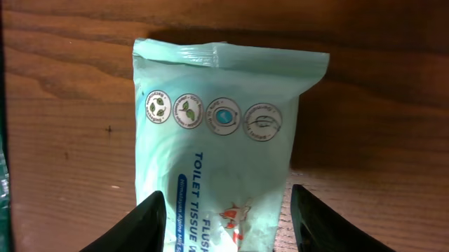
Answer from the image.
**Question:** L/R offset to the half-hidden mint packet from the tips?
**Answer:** Left by 0.1 centimeters.

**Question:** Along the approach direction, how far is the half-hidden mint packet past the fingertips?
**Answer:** 1.5 centimeters.

